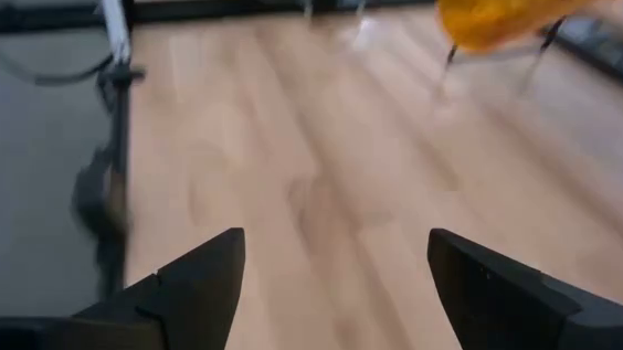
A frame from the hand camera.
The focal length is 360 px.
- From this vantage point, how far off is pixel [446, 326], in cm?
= 27.3
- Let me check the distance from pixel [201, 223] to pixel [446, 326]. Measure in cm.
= 22.2
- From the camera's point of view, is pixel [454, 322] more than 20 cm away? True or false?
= false
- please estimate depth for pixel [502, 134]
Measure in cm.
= 45.3
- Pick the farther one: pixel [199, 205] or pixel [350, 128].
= pixel [350, 128]
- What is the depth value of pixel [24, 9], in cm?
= 57.2
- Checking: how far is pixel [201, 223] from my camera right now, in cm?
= 32.4
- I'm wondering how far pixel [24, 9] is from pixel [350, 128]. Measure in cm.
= 56.9
